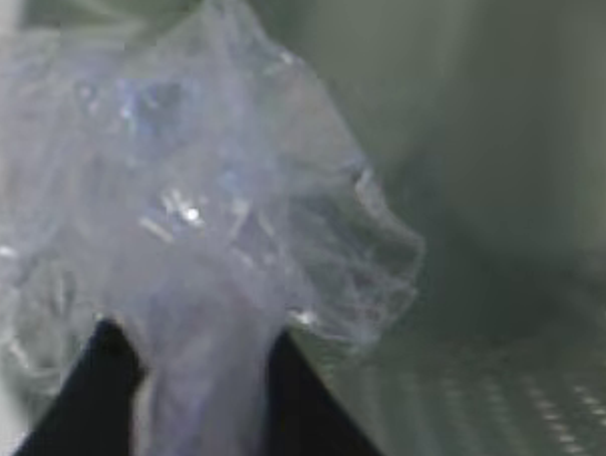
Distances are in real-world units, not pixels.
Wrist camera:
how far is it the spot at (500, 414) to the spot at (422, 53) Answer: About 0.088 meters.
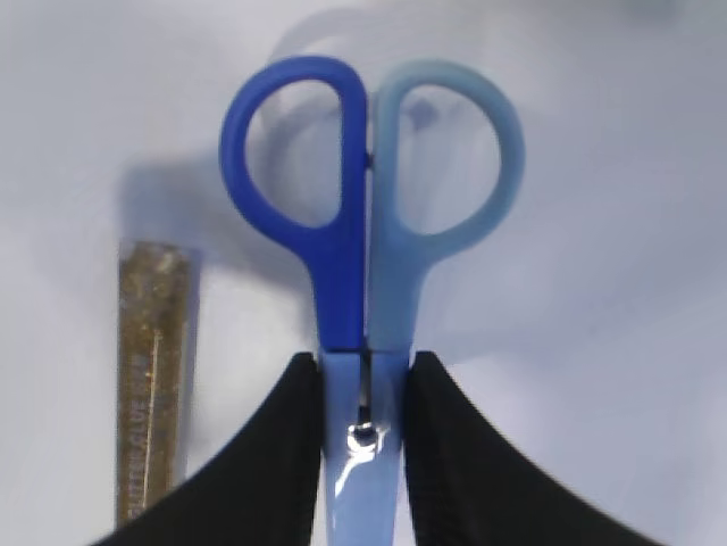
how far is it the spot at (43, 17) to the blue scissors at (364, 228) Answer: About 0.079 meters.
